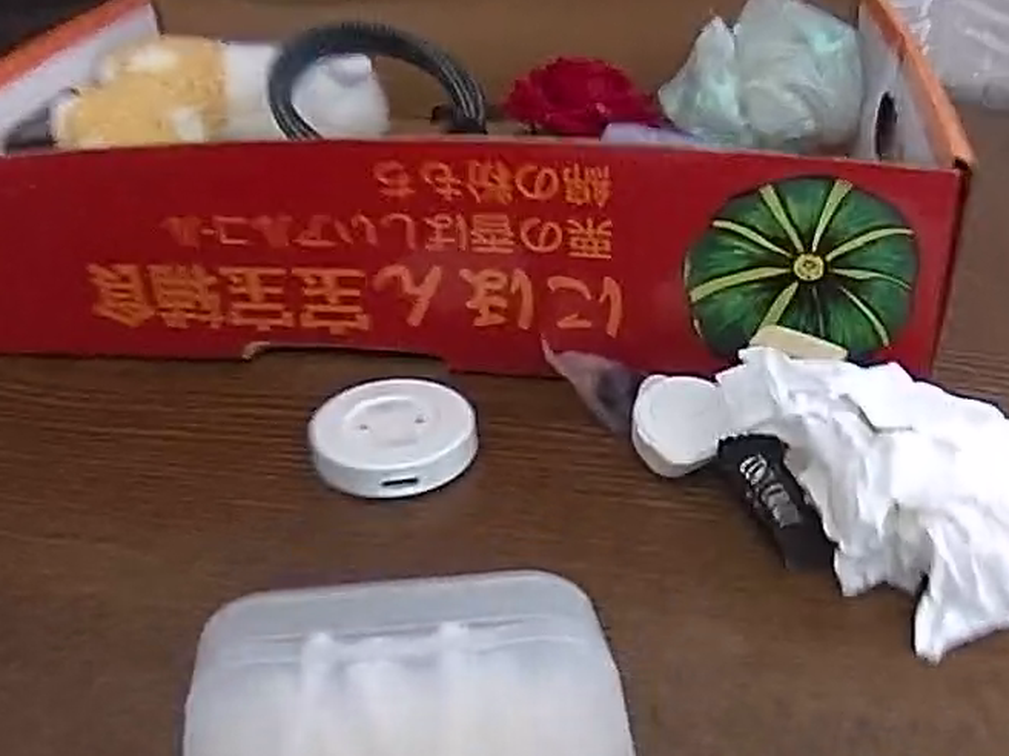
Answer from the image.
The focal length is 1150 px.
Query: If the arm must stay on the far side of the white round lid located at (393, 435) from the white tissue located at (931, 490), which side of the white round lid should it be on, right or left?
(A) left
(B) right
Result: (A) left
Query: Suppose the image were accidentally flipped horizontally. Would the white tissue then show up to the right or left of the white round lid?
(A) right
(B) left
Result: (B) left
